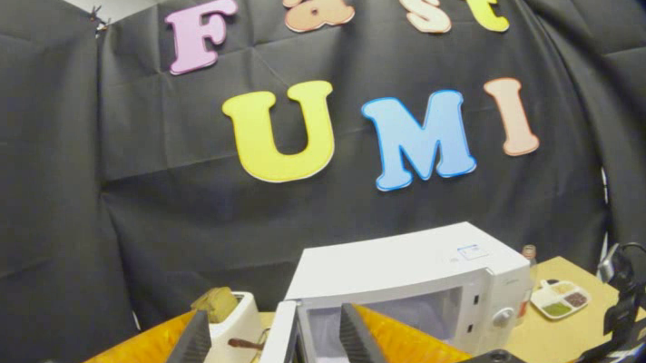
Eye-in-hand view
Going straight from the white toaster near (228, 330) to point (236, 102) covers twenty-nine inches.
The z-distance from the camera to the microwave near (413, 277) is eighteen inches.
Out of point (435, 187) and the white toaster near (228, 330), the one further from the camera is point (435, 187).
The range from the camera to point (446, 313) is twenty inches.
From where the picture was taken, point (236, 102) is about thirty-four inches away.
